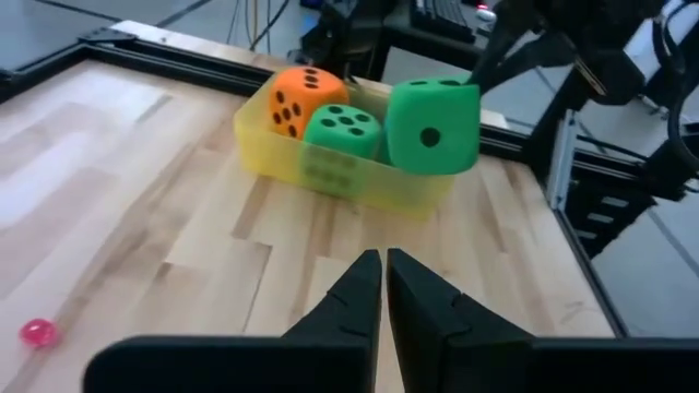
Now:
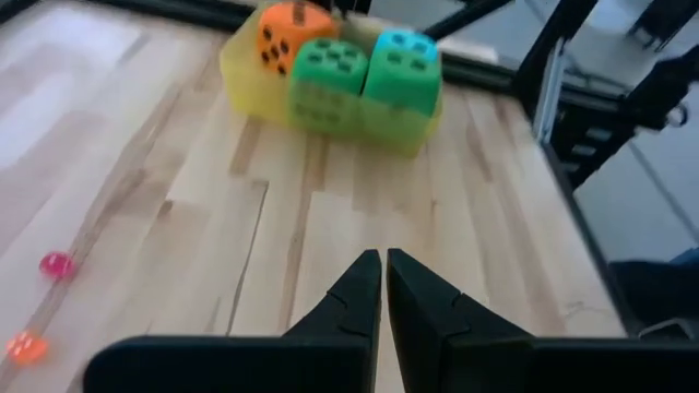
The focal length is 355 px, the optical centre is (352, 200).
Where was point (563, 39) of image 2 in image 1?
[572, 109]
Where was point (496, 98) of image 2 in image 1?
[506, 165]
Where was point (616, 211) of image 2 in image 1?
[637, 278]
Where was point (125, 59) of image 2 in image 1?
[143, 119]
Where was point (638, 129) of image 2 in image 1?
[655, 197]
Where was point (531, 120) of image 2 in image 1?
[544, 187]
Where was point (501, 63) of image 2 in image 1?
[511, 130]
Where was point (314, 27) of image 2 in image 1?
[326, 92]
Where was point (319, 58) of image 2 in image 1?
[331, 122]
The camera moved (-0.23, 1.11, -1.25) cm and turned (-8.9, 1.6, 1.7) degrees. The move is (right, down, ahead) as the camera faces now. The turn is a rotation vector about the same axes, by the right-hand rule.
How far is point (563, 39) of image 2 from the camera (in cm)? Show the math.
Match in image 1: (572, 109)
Lens distortion: small
Corrected for the turn = (572, 109) rotated by (8.9, -1.6, -1.7) degrees = (566, 43)
Disparity in y = 43 - 39 = 4 px, too small to triangulate
Depth by eye ≈ 52.3 cm
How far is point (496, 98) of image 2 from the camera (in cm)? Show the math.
Match in image 1: (506, 165)
Lens distortion: small
Corrected for the turn = (506, 165) rotated by (8.9, -1.6, -1.7) degrees = (497, 104)
Disparity in y = 104 - 98 = 6 px, too small to triangulate
Depth by eye ≈ 58.6 cm
